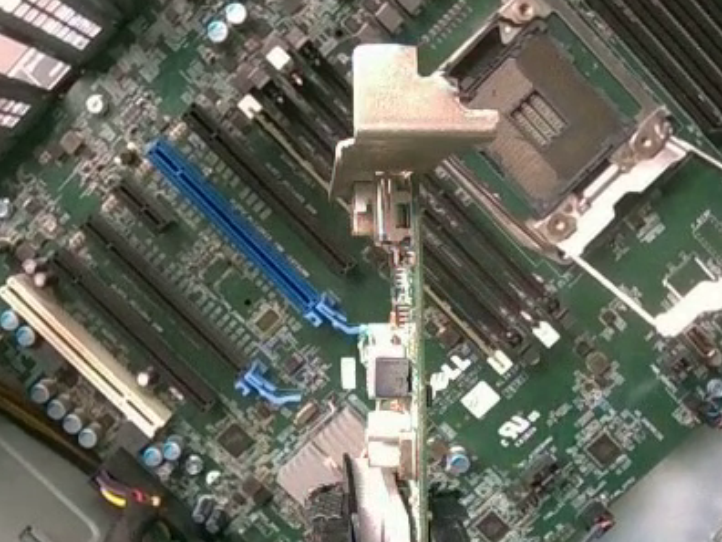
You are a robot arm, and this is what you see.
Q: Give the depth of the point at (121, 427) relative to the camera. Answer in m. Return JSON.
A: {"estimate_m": 0.302}
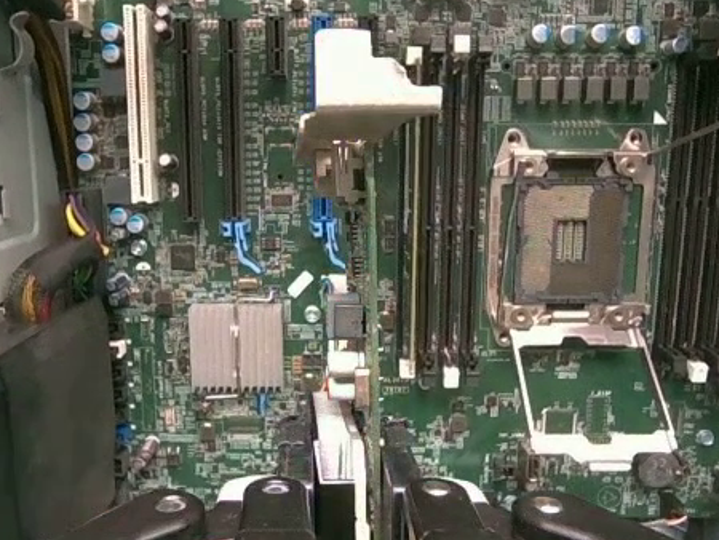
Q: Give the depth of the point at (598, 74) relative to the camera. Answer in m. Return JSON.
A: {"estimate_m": 0.291}
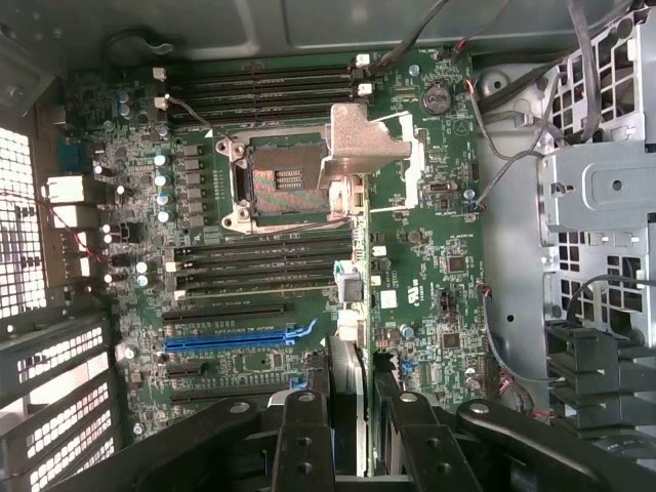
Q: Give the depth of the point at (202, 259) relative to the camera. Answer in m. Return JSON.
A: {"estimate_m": 0.298}
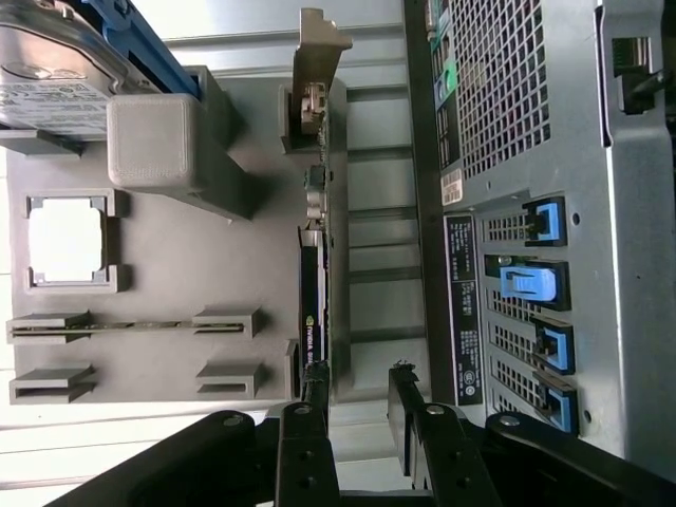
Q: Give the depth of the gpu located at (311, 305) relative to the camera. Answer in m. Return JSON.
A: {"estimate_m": 0.195}
